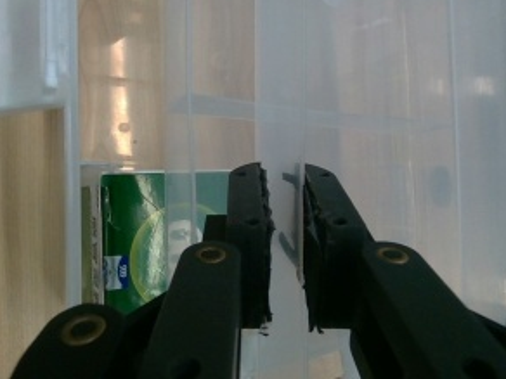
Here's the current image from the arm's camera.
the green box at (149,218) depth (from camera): 174mm.
